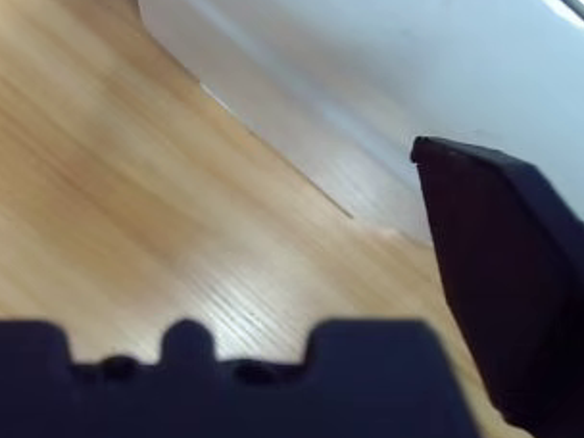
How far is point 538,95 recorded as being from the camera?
0.477 ft

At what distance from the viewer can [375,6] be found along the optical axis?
14.5 cm

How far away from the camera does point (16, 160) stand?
1.009 ft

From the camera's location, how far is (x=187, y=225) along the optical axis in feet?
1.09

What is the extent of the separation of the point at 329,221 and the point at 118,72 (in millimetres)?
154

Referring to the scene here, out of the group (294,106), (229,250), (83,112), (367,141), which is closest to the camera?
(367,141)

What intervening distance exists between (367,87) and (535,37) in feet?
0.15

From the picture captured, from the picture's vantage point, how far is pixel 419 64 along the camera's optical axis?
0.500 ft

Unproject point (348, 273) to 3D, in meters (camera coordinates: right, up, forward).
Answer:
(0.033, -0.033, 0.357)

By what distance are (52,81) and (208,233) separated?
0.13 m

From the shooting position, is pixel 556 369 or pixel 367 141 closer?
pixel 556 369

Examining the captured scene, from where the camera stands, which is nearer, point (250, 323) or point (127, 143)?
point (127, 143)

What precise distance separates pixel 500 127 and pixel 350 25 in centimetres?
4.6

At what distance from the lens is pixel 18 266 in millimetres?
313

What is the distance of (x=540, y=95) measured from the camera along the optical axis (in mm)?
145

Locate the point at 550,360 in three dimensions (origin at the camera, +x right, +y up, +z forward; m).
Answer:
(0.037, -0.020, 0.093)

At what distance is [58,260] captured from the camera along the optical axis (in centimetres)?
31.8

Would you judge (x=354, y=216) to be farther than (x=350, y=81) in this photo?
Yes

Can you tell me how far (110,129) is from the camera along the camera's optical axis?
1.044 ft

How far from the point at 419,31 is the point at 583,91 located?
0.04 meters

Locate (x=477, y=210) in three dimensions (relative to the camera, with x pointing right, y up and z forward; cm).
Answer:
(3.2, 0.2, 11.0)

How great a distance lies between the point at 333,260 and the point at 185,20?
0.586ft

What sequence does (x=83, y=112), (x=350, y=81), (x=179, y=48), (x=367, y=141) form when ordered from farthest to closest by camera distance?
(x=83, y=112), (x=179, y=48), (x=367, y=141), (x=350, y=81)
